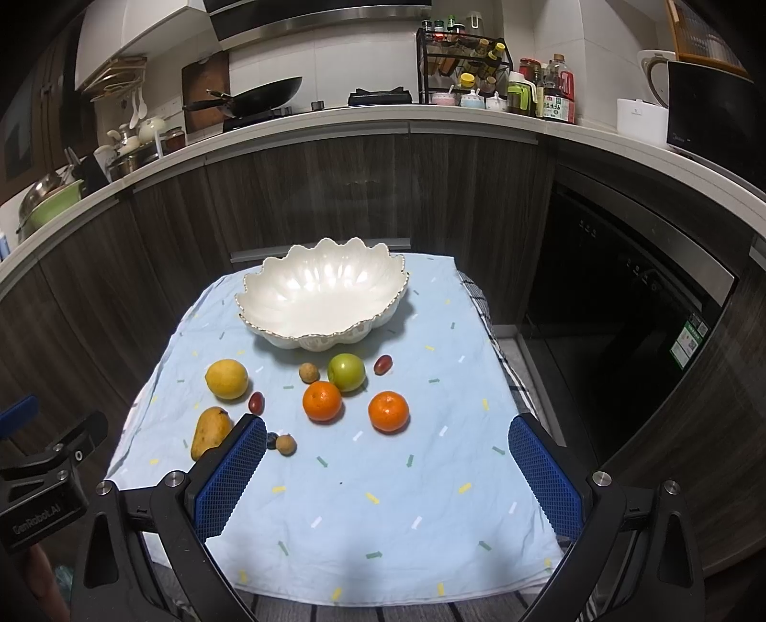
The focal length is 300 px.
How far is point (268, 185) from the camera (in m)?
0.70
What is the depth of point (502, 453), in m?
0.28
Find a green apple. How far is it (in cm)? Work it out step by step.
Location: (347, 372)
Endpoints: (346, 353), (346, 392)
Size in pixels = 392 - 353 = 39 px
Real size ≈ 4.7 cm
Distance from the camera = focal length · real size / size in pixels = 300 · 4.7 / 39 = 36.2 cm
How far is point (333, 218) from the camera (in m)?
0.78
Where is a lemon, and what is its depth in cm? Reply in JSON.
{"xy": [227, 374], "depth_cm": 33.3}
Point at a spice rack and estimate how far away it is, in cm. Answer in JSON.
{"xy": [424, 89], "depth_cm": 77.5}
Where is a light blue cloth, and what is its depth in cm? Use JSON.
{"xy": [437, 497], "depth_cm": 25.3}
